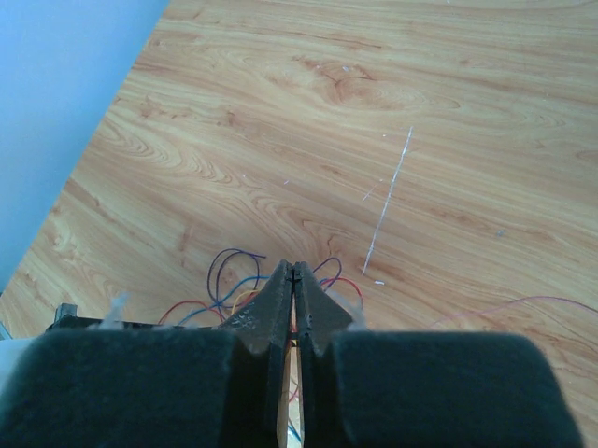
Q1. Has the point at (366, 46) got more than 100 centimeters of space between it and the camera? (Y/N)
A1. N.

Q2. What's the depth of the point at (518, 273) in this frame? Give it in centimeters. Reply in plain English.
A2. Relative to the camera, the point at (518, 273) sits at a depth of 31.3 centimeters.

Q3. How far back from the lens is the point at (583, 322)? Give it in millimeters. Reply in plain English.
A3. Looking through the camera, the point at (583, 322) is about 285 millimeters away.

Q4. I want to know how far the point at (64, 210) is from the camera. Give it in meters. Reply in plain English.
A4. The point at (64, 210) lies at roughly 0.625 meters from the camera.

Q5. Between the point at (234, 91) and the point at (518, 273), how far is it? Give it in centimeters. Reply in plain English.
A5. The actual distance between the point at (518, 273) and the point at (234, 91) is close to 42.6 centimeters.

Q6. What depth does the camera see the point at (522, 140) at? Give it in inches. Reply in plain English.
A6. The camera sees the point at (522, 140) at a depth of 13.5 inches.

